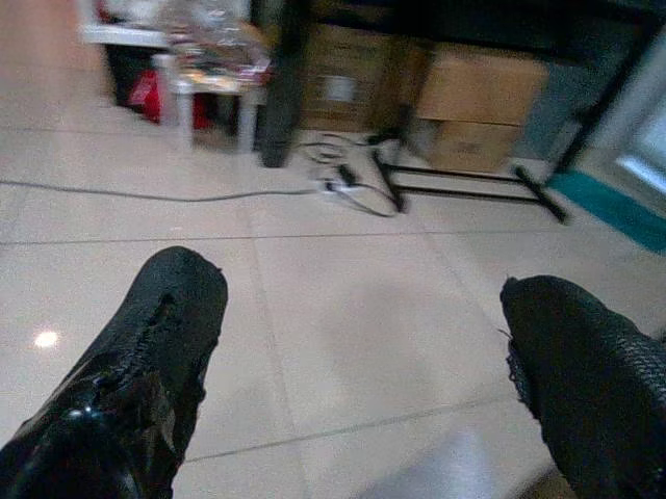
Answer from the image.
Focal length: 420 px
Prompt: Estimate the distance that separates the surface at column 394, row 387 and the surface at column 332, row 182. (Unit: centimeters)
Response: Around 66.0 centimeters

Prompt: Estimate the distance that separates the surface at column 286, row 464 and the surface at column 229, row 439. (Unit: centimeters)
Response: Around 10.8 centimeters

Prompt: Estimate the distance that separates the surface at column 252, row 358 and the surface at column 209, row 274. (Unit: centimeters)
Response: Around 80.4 centimeters

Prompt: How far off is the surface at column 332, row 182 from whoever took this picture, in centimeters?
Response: Around 129.7 centimeters

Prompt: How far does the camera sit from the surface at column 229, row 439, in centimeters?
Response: Around 73.2 centimeters

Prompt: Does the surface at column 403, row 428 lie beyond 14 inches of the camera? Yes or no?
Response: Yes

